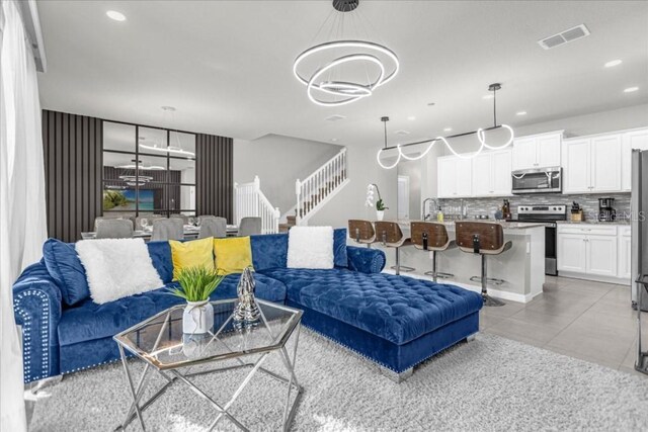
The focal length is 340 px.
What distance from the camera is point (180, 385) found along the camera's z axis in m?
2.12

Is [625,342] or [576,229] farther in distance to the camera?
[576,229]

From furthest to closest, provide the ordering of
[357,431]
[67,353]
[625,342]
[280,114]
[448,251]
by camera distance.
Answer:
[280,114], [448,251], [625,342], [67,353], [357,431]

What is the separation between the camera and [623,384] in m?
2.16

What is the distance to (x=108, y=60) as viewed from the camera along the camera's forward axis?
12.7 ft

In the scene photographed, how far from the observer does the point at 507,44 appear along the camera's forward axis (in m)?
3.50

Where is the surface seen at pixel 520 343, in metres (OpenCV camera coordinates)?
(1.65, 1.07, 2.83)

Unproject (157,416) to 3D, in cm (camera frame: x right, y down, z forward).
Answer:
(-90, 109, 183)

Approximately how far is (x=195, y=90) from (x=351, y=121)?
2.96 m

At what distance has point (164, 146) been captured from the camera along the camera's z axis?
7.43 meters

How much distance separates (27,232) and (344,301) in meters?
3.13

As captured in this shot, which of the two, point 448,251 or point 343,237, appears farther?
point 448,251

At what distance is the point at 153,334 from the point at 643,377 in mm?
3101

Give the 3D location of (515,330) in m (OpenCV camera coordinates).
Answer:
(1.79, 1.07, 3.16)

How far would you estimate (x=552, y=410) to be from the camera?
6.23 ft

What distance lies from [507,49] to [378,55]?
53.9 inches

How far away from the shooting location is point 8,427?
4.82 feet

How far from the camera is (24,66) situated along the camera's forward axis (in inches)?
112

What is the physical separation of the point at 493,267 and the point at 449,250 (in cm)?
64

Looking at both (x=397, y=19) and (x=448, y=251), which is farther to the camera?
(x=448, y=251)

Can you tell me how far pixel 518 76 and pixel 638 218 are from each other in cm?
216

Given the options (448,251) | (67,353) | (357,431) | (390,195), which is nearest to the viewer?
(357,431)

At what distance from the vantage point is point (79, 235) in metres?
6.45
